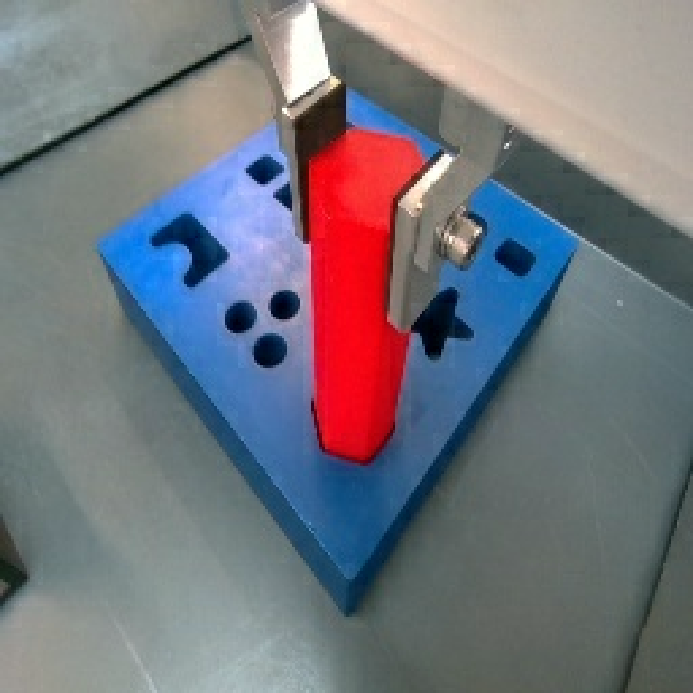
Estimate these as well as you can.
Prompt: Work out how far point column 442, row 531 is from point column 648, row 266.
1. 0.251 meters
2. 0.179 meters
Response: 1. 0.251 meters

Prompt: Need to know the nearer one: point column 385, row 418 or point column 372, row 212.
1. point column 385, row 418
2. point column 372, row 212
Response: 2. point column 372, row 212

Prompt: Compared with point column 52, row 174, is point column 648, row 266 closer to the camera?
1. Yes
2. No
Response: 1. Yes

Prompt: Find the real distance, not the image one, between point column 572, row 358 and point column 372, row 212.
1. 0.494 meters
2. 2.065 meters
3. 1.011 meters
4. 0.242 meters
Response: 4. 0.242 meters

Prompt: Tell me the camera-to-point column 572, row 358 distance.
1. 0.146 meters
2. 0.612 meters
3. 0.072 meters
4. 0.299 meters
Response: 4. 0.299 meters

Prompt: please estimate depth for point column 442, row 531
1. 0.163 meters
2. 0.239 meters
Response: 2. 0.239 meters

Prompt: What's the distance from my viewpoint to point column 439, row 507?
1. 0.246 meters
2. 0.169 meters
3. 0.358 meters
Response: 1. 0.246 meters

